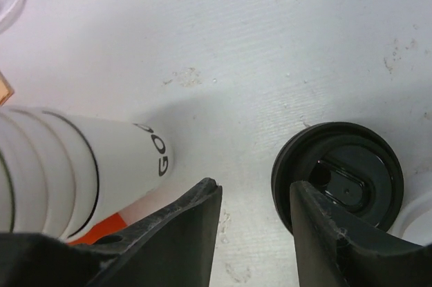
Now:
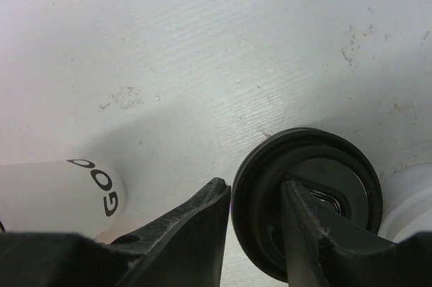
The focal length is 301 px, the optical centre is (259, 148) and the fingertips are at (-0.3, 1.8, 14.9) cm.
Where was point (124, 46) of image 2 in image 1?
[192, 32]
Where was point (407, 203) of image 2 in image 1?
[425, 197]
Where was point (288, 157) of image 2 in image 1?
[327, 143]
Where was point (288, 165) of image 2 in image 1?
[327, 150]
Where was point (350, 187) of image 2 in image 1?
[377, 174]
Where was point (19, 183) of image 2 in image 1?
[103, 134]
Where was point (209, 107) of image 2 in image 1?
[259, 94]
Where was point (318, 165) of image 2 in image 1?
[352, 152]
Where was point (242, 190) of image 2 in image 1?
[284, 165]
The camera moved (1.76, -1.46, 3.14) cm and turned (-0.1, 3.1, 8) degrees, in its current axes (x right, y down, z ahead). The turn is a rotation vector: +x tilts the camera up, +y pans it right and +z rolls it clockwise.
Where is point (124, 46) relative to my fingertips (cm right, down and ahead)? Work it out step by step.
Match in image 1: (192, 32)
Lens distortion: small
Without the rotation = (192, 32) rotated by (0.1, -3.1, -8) degrees = (159, 41)
Disparity in x = 159 − 124 = 35 px
Pixels from centre = 159 − 259 = -100 px
Depth = (focal length × move right − pixels from centre × move ahead) ÷ disparity = (301 × 1.76 − (-100) × 3.14) ÷ 35 = (529.76 − (-314)) ÷ 35 = 843.76 ÷ 35 = 24.1 cm
Right of the camera ≈ -10.9 cm
Down from the camera ≈ -8.3 cm
From the fingertips = (right, down, depth) − fingertips = (-10.9, -8.3, 24.1) − (-0.3, 1.8, 14.9) = (-10.6, -10.1, 9.2) cm
Would the fingertips close on that exact spot? no
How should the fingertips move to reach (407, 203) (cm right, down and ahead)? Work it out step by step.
Match in image 1: (425, 197)
Lens distortion: small
Without the rotation = (425, 197) rotated by (0.1, -3.1, -8) degrees = (409, 173)
Disparity in y = 173 − 203 = -30 px
Pixels from centre = 173 − 148 = 25 px
Depth = (focal length × move down − pixels from centre × move ahead) ÷ disparity = (301 × (-1.46) − 25 × 3.14) ÷ (-30) = (-439.46 − 78.5) ÷ (-30) = -517.96 ÷ (-30) = 17.3 cm
Right of the camera = (x − centre x) × depth ÷ focal length = (407 − 259) × 17.3 ÷ 301 = 8.5 cm
Down from the camera = (y − centre y) × depth ÷ focal length = (203 − 148) × 17.3 ÷ 301 = 3.2 cm
From the fingertips = (right, down, depth) − fingertips = (8.5, 3.2, 17.3) − (-0.3, 1.8, 14.9) = (8.8, 1.4, 2.4) cm
Would the fingertips close on that exact spot? no
